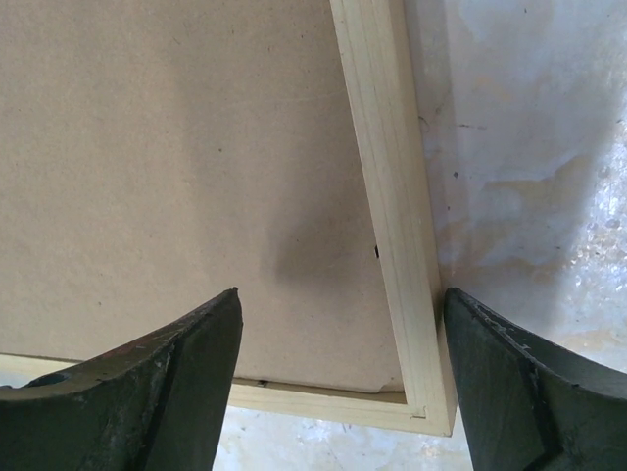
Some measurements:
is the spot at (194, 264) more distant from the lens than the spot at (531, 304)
yes

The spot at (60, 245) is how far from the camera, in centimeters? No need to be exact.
21

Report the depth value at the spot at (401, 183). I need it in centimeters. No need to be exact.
12

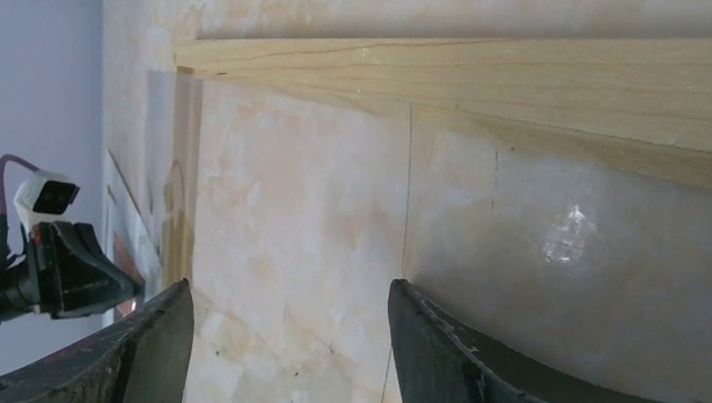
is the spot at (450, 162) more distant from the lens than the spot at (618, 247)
yes

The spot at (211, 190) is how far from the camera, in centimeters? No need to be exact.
30

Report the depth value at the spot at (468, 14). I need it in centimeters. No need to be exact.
13

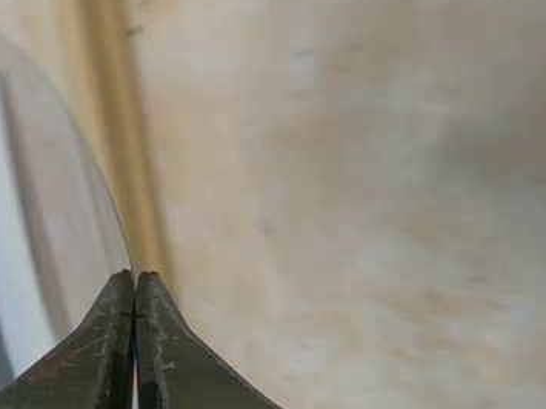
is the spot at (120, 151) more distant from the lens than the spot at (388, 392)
yes

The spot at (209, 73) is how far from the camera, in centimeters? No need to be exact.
20

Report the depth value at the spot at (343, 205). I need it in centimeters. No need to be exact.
18

